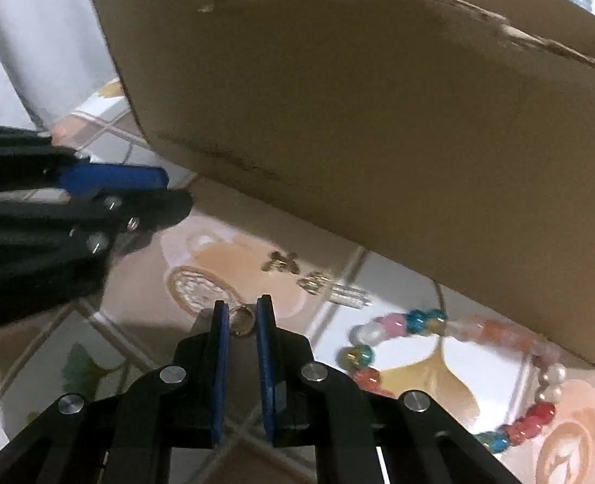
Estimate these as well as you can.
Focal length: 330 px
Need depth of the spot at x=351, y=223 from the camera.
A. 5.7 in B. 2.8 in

A. 5.7 in

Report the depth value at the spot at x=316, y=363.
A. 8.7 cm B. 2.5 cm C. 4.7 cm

A. 8.7 cm

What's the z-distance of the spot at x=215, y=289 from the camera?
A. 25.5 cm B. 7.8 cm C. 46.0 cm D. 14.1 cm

D. 14.1 cm

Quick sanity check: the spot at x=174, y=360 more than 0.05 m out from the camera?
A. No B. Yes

B. Yes

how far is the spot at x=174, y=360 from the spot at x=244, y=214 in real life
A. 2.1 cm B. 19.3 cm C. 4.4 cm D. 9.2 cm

D. 9.2 cm

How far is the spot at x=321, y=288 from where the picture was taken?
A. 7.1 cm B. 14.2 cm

B. 14.2 cm

